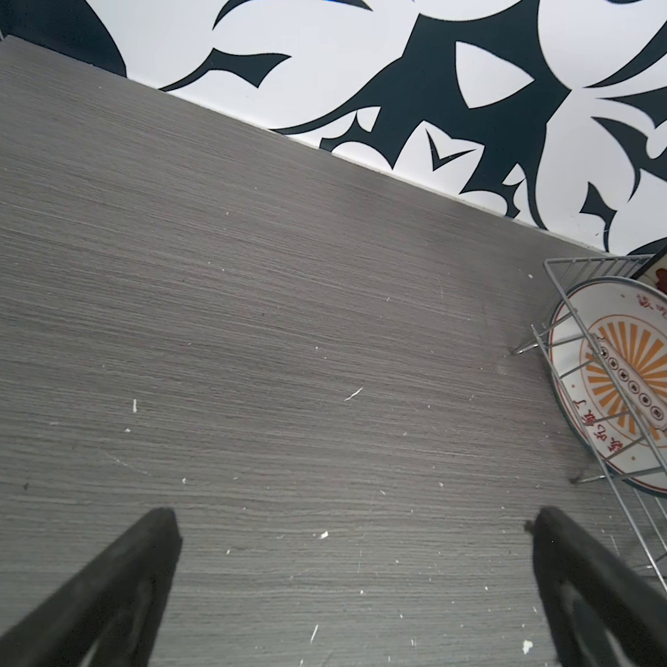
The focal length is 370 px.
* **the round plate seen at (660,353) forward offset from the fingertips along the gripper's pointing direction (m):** 0.222
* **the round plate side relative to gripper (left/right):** right
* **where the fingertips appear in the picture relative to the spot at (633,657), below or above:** above
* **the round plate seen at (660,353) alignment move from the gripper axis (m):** 0.282 to the right; 0.088 down
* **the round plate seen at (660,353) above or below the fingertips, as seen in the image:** above
